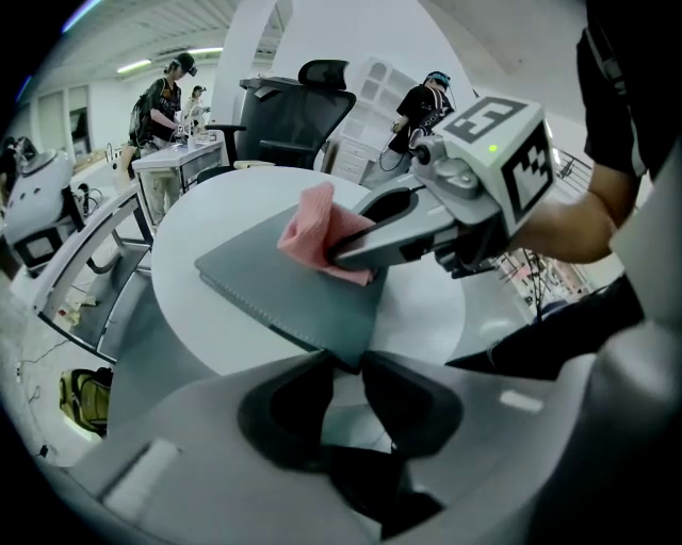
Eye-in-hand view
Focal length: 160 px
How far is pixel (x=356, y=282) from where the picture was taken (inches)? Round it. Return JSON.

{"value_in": 6}

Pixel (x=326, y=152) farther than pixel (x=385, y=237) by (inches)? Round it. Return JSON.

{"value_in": 63}

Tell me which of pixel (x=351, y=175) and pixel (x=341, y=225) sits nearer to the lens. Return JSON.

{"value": "pixel (x=341, y=225)"}

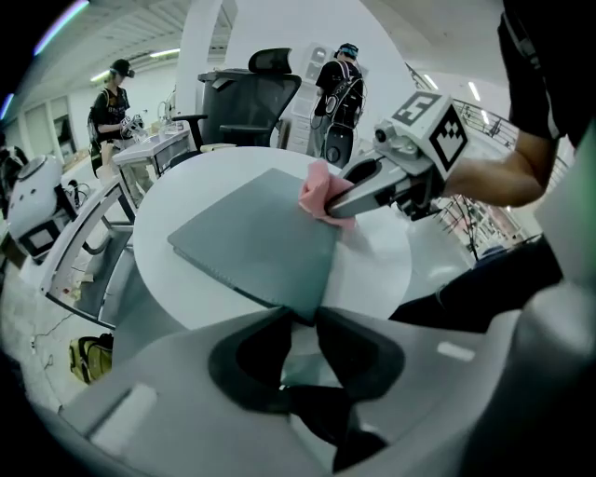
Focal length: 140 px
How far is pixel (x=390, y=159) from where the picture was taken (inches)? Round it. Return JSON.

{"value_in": 6}

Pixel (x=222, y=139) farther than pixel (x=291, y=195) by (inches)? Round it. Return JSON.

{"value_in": 26}

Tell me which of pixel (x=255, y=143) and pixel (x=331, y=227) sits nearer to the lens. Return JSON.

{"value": "pixel (x=331, y=227)"}

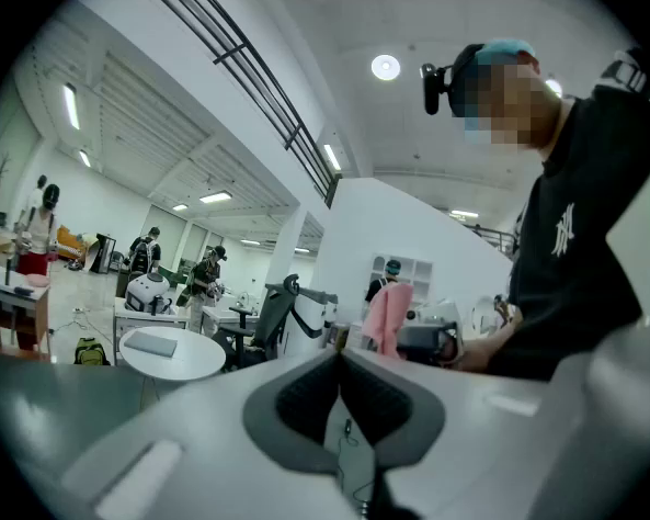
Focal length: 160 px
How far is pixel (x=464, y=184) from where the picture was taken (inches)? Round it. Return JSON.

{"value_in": 173}

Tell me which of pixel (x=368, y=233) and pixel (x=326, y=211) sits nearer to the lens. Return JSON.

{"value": "pixel (x=368, y=233)"}

